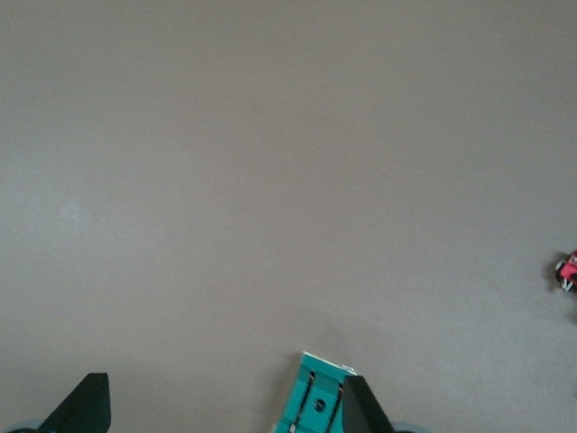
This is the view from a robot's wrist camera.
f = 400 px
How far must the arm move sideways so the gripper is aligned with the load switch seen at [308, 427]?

right by 0.049 m

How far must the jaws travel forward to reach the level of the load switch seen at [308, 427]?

about 0.099 m

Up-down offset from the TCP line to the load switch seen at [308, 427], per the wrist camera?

down by 0.069 m

